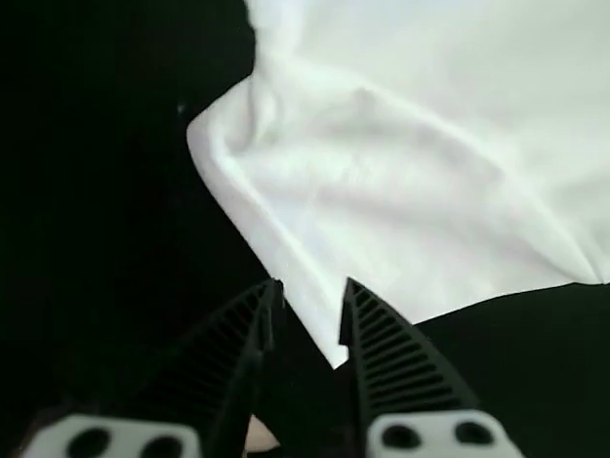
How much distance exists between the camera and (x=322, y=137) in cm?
16.1

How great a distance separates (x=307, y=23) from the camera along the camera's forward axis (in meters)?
0.139

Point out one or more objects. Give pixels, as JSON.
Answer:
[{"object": "white fabric", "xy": [428, 143]}]

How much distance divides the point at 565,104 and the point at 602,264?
6.6cm

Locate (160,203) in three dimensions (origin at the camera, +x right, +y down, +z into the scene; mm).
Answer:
(-57, -10, 175)

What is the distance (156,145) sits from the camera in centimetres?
16.3

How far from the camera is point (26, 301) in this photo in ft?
0.677

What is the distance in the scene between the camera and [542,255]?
177 mm

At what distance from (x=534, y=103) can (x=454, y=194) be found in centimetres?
4.0

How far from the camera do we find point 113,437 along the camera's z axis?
0.074 meters

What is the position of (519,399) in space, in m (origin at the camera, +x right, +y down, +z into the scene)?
(0.104, 0.083, 0.219)

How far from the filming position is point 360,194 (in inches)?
6.69

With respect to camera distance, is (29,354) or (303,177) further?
(29,354)

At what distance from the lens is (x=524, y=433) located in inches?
9.12

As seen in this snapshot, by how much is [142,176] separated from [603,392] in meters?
0.230

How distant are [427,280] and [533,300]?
4.5cm

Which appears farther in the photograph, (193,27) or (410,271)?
(410,271)

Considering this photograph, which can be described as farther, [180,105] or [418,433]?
[180,105]
